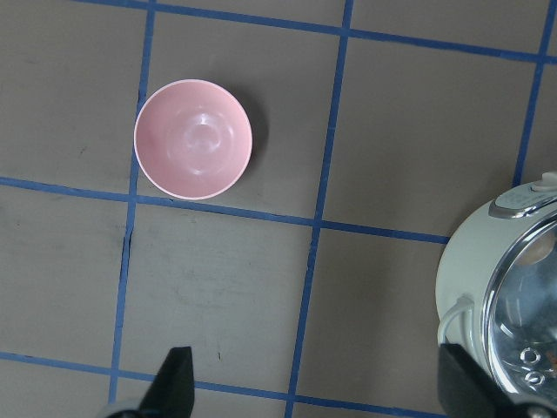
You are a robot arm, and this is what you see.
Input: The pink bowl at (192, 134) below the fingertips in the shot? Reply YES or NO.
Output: NO
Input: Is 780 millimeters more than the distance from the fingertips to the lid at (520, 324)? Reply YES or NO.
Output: YES
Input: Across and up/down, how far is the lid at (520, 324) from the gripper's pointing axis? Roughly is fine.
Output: right 271 millimeters, then down 110 millimeters
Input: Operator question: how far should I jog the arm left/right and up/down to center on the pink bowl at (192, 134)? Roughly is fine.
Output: left 123 millimeters, then up 115 millimeters
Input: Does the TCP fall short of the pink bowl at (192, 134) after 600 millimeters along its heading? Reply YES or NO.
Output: NO
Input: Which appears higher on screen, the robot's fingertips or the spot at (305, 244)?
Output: the spot at (305, 244)
